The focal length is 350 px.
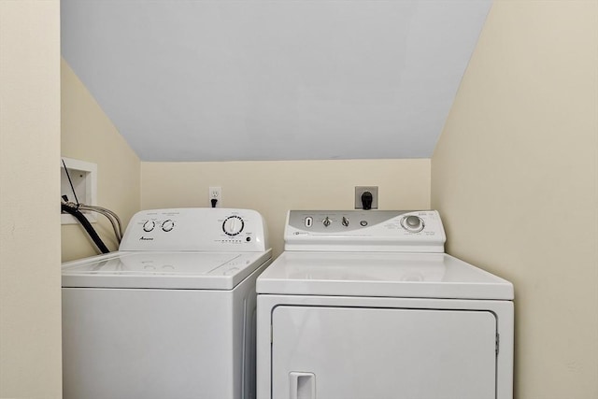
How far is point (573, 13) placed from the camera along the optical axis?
0.70 m

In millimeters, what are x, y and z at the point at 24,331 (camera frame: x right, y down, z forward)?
(-487, 234, 625)

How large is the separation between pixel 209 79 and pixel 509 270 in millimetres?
1235

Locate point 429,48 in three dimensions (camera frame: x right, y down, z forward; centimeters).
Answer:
(46, -54, 126)

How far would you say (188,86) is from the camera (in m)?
1.45

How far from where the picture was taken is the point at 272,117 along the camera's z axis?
61.5 inches

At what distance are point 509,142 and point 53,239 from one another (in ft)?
3.66

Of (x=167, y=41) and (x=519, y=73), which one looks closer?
(x=519, y=73)

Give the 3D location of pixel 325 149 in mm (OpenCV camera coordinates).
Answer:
(129, -239, 1704)

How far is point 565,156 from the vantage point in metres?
0.73

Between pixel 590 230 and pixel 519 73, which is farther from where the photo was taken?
pixel 519 73

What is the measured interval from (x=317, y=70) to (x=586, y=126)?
36.1 inches

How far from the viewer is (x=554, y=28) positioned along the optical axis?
766mm

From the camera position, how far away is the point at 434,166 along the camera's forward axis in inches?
66.2

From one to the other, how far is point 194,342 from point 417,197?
4.14ft

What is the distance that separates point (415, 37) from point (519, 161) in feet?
1.94

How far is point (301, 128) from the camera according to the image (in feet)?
5.25

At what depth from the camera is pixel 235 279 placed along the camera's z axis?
35.5 inches

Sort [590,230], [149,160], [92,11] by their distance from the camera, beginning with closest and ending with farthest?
[590,230] < [92,11] < [149,160]

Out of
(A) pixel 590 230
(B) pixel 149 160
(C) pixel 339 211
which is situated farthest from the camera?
(B) pixel 149 160

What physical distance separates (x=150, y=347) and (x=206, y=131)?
1.03 m

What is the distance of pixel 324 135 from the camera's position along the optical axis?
1.62 m
